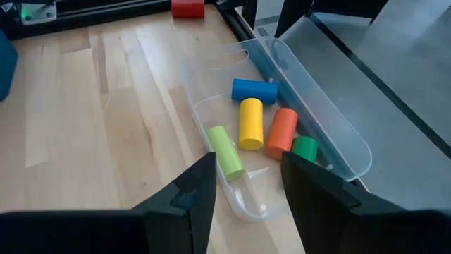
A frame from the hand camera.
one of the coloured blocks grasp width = 0.03m
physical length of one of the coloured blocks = 0.07m
